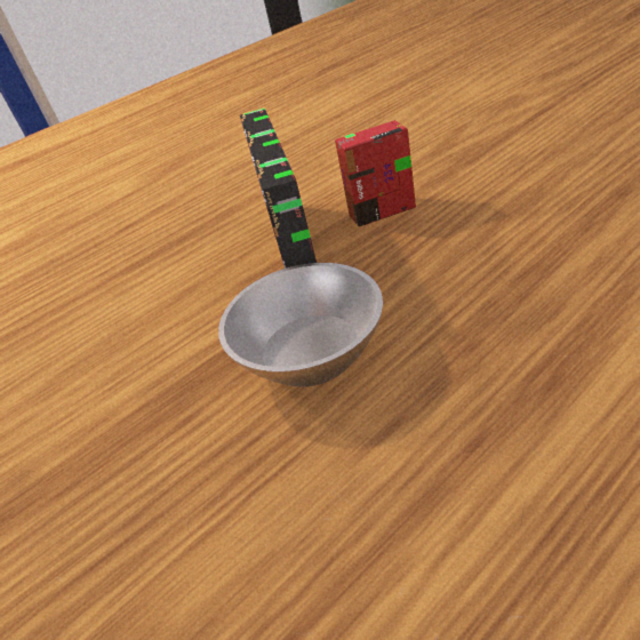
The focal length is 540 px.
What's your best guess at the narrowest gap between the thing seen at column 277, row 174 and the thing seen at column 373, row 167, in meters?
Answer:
0.039
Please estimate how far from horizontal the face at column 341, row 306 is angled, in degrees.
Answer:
55
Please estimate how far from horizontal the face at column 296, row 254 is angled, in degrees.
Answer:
90
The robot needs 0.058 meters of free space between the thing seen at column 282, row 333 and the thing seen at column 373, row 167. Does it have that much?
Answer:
Yep.
